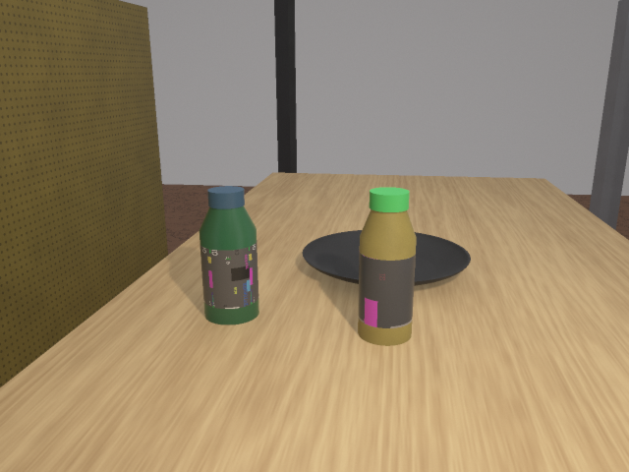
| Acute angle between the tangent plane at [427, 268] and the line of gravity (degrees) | 90 deg |
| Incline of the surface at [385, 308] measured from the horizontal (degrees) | 90 deg |
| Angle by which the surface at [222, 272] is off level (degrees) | 90 deg |
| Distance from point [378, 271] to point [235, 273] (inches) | 4.8 inches |
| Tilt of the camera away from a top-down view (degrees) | 73 deg |
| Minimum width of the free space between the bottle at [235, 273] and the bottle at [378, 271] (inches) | 3.6 inches |
